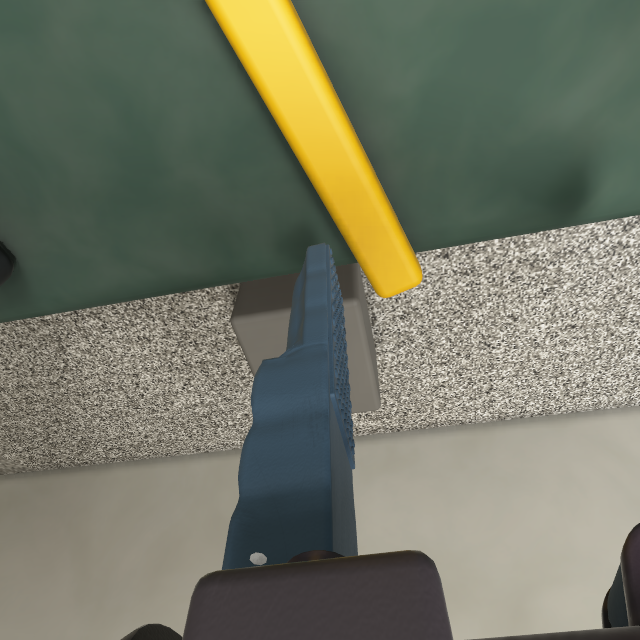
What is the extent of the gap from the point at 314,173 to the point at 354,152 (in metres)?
0.019

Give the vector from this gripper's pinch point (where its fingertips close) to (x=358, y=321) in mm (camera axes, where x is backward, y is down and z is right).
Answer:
(-730, 23, 72)

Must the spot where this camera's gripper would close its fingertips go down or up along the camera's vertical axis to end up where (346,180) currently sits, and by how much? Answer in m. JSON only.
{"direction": "up", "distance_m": 0.040}

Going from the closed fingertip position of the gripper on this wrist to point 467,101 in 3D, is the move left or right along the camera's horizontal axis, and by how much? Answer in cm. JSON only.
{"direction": "right", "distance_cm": 5.3}

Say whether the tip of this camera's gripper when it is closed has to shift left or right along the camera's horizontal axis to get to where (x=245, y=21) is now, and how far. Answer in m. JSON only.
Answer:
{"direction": "left", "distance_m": 0.034}

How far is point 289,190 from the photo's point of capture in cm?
21.5

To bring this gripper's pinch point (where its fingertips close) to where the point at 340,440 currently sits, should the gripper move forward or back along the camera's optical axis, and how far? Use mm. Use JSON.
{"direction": "back", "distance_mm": 76}

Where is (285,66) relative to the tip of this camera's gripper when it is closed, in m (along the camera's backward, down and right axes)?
(0.037, -0.074, -0.021)

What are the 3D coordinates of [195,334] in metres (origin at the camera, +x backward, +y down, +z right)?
(-1.260, 0.041, -0.348)

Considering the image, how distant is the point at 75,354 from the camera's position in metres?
1.322

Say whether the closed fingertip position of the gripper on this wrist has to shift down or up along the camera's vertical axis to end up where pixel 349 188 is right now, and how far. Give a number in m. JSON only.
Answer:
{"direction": "up", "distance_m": 0.037}

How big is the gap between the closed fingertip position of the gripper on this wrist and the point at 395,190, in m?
0.051

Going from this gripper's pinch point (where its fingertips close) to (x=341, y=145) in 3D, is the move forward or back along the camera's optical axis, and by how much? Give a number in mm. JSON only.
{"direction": "back", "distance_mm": 20}

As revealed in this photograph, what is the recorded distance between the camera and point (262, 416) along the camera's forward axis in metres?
0.118

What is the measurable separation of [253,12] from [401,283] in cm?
12.9

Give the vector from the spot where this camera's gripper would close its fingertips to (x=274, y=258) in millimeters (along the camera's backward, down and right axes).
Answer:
(-37, -13, -32)

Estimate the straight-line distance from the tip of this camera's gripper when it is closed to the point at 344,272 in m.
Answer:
0.790

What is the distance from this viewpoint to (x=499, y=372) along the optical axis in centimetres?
131.9

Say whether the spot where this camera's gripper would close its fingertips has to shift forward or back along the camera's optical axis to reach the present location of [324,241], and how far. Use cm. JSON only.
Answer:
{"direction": "forward", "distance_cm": 2.9}

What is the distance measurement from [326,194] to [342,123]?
30 mm
